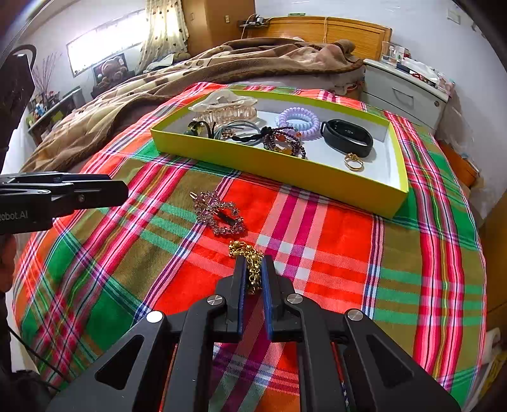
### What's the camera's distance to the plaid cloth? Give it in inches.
4.8 inches

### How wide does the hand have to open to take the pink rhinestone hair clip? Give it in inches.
1.3 inches

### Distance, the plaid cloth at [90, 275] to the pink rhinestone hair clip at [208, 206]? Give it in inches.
5.0 inches

